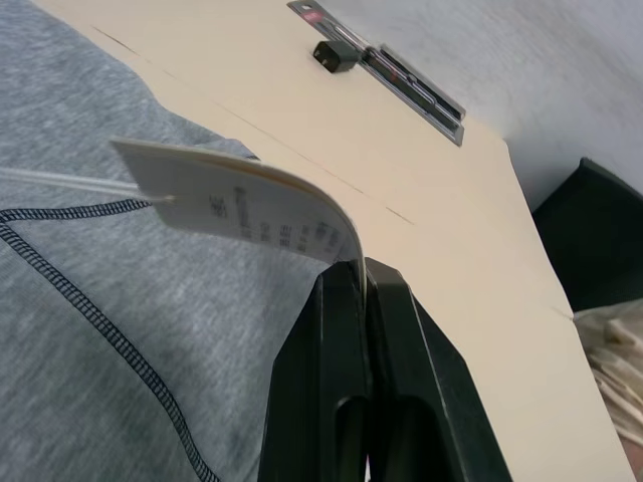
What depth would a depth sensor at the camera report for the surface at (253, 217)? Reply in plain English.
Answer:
It's roughly 102 millimeters from the lens.
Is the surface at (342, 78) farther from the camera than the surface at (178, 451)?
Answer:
Yep.
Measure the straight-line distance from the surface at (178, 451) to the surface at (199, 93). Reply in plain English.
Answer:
251 millimeters or so.
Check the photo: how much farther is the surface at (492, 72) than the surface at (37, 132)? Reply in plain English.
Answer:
451 millimeters, approximately.
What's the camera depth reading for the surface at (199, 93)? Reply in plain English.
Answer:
It's roughly 298 millimeters from the lens.
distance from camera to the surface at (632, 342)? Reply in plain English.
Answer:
555 millimeters or so.
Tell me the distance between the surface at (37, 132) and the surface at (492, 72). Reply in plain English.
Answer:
641 millimeters or so.
